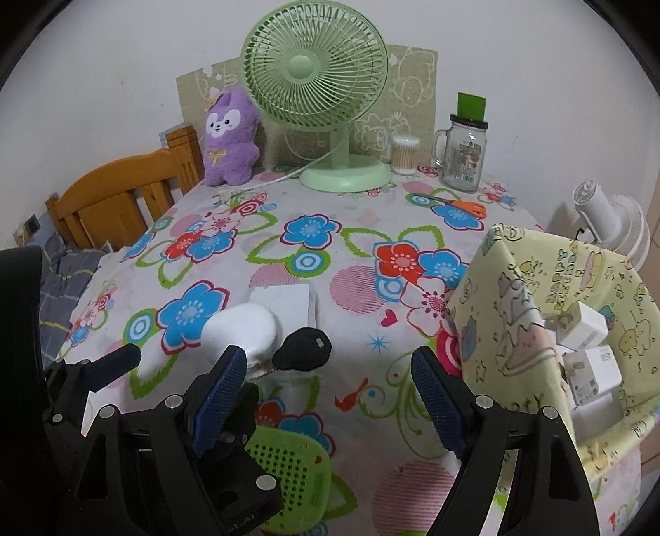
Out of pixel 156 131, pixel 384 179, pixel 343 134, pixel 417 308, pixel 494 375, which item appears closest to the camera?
pixel 494 375

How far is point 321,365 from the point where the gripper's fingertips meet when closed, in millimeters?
29

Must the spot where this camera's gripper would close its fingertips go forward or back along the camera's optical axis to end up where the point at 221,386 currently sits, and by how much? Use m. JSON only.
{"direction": "back", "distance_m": 0.044}

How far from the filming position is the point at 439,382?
0.281 ft

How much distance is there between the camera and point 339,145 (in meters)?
0.400

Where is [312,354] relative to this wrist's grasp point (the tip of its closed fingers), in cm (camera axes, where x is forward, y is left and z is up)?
(2.7, 1.1, -0.9)

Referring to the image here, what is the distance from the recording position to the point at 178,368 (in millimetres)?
186

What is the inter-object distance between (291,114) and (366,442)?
0.392 metres

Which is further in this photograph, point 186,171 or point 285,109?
point 186,171

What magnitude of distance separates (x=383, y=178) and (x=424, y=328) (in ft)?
1.023

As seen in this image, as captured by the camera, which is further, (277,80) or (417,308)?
(277,80)

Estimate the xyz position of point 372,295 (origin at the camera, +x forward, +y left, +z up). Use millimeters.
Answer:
(235, -42, -12)

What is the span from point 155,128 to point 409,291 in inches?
28.44

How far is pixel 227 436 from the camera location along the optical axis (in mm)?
88

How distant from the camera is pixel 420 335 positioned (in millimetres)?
200

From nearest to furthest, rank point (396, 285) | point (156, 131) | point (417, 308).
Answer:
point (417, 308)
point (396, 285)
point (156, 131)

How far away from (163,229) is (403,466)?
463mm

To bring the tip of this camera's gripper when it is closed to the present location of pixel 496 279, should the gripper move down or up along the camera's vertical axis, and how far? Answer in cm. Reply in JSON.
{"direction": "up", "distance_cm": 3.9}

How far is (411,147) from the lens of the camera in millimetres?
417

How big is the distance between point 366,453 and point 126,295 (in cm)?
32.6

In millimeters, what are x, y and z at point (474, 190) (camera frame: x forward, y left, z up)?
(395, -272, 172)

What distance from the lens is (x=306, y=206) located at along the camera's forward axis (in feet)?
1.220

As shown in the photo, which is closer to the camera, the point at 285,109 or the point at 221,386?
the point at 221,386

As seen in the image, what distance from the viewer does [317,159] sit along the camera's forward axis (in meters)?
0.424

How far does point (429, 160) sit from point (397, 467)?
581 millimetres

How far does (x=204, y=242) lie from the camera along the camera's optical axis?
1.062 ft

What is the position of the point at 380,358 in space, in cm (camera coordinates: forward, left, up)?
(18.8, -4.1, -5.8)
